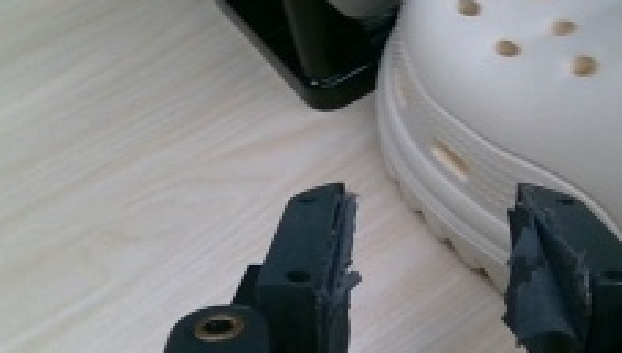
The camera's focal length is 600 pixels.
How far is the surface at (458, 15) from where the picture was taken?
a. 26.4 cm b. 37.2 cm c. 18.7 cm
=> c.
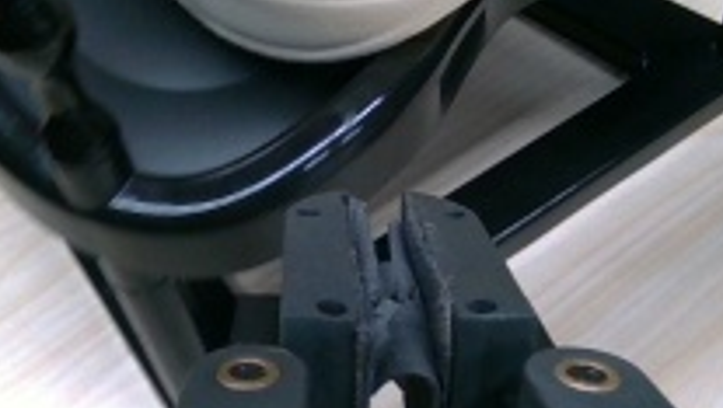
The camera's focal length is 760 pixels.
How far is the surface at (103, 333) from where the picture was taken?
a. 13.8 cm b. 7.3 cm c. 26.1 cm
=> c.
